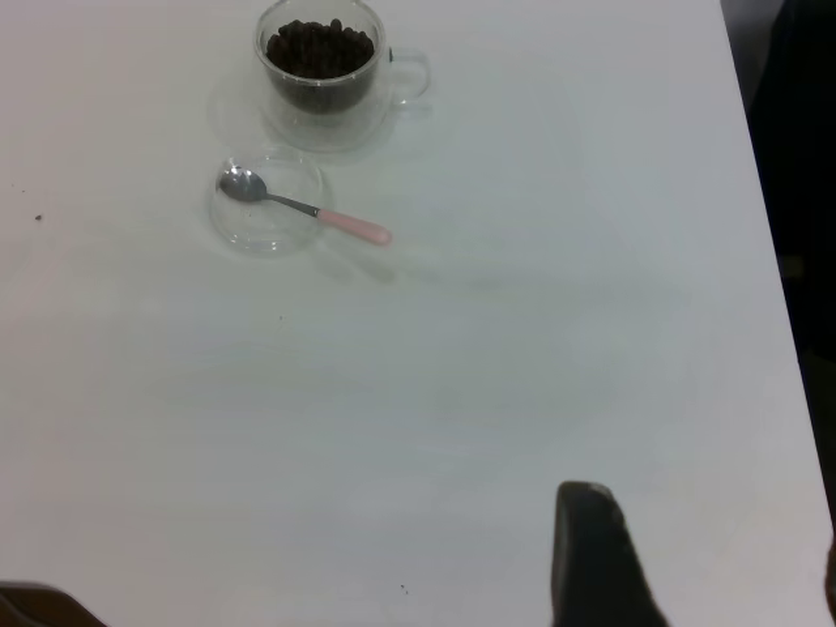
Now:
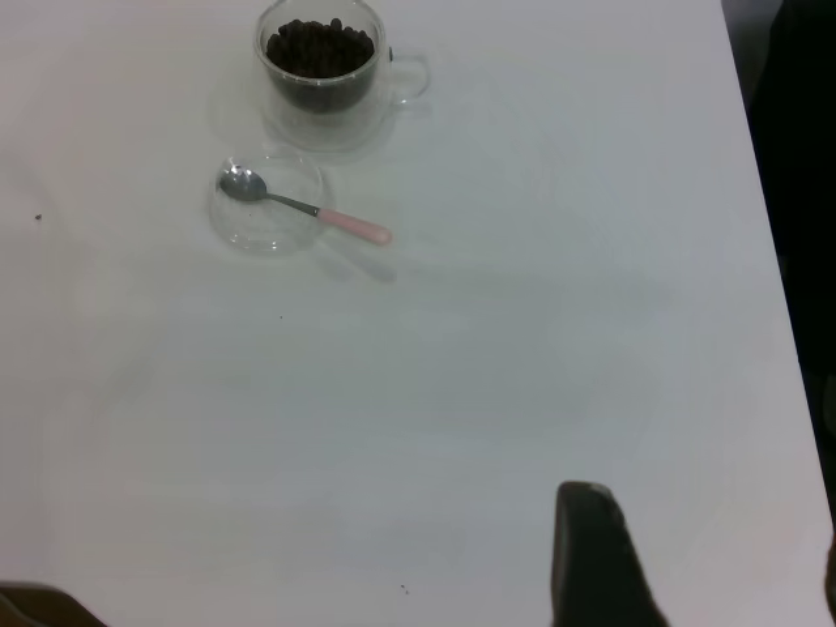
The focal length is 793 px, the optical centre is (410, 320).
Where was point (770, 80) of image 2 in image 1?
[769, 81]
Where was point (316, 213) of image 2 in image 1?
[316, 214]
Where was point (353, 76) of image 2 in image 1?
[353, 77]
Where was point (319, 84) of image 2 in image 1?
[319, 84]
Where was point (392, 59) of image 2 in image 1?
[392, 59]
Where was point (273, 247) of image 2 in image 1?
[273, 248]
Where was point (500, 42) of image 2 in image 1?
[500, 43]
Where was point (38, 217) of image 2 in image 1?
[38, 217]
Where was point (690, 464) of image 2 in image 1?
[690, 465]
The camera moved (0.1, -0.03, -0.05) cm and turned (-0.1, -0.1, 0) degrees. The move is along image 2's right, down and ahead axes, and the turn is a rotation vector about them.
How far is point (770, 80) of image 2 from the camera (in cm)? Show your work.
In image 1: (769, 81)
Lens distortion: small
Without the rotation = (769, 81) rotated by (0.1, 0.1, 0) degrees = (771, 79)
Disparity in x = 771 − 770 = 1 px, too small to triangulate
Estimated depth ≈ 90.6 cm
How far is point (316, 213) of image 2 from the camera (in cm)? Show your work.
In image 1: (316, 214)
Lens distortion: small
Without the rotation = (316, 214) rotated by (0.1, 0.1, 0) degrees = (317, 213)
Disparity in x = 317 − 316 = 1 px, too small to triangulate
Estimated depth ≈ 54.9 cm
